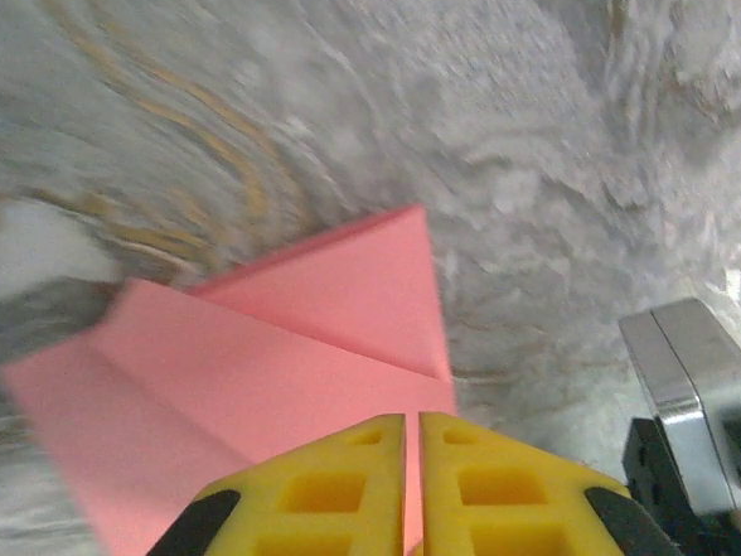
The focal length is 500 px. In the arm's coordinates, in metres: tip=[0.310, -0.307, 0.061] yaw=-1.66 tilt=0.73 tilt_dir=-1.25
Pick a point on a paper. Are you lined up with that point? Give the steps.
Paper: at (185, 391)
Spot straight below the gripper: (300, 367)
Error right in the picture ≈ -0.028 m
Error up in the picture ≈ 0.001 m
Picture right, in the arm's axes = (cos(yaw), sin(yaw)) = (cos(-1.66), sin(-1.66)) = (-0.089, -0.996)
Picture up, in the arm's axes = (-sin(yaw), cos(yaw)) = (0.996, -0.089)
Move = error right · picture right + error up · picture up = -0.028 · (-0.089, -0.996) + 0.001 · (0.996, -0.089) = (0.003, 0.028) m
Goal = tip + move = (0.310, -0.307) + (0.003, 0.028) = (0.313, -0.279) m
Length of the move = √(0.003² + 0.028²) = 0.028 m
Lined up (within 0.02 m)? 0.028 ≥ 0.02, so no
